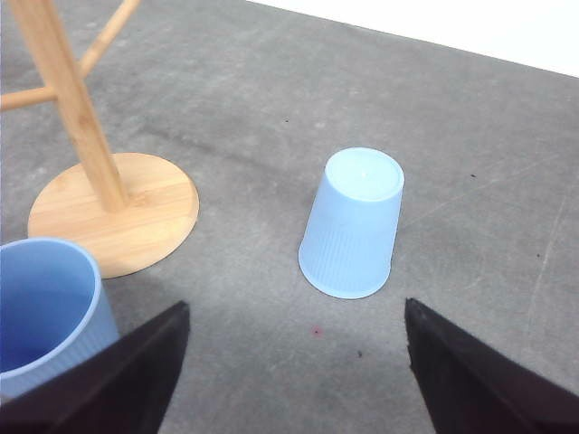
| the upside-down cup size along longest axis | 127 millimeters |
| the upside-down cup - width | 68 millimeters |
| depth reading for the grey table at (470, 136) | 504 millimeters |
